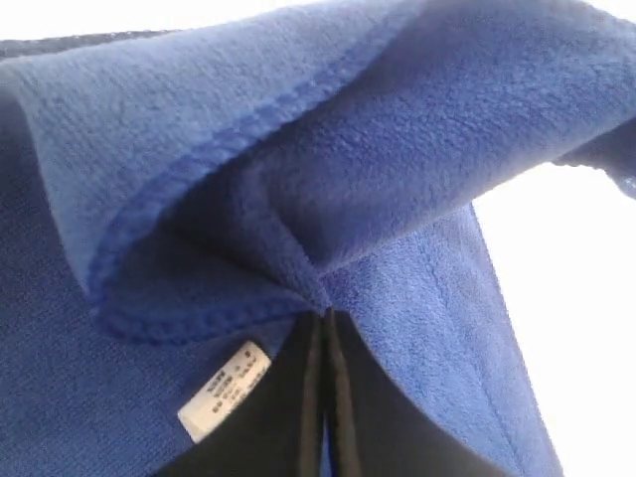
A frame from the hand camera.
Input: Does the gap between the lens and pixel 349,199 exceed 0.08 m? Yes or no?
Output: yes
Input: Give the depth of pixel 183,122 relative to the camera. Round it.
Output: I'd say 0.10 m.
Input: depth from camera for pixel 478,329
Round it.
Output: Roughly 0.19 m.
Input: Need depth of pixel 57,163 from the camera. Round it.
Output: Somewhere near 0.10 m.
